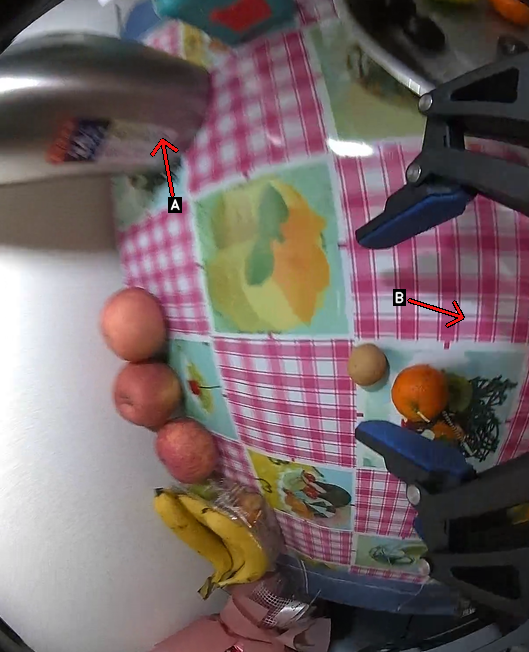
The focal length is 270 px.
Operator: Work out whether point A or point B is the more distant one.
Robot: Point A
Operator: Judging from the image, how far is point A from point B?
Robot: Approximately 24.3 cm
